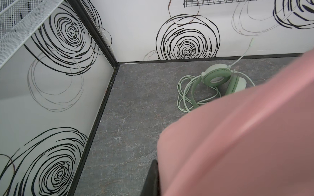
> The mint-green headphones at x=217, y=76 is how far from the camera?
44.2 centimetres
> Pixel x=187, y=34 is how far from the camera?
55.2 centimetres
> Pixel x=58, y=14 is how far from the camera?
43.6 centimetres
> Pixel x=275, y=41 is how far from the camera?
50.9 centimetres
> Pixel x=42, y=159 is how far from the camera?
39.8 centimetres
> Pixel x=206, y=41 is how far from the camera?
56.2 centimetres
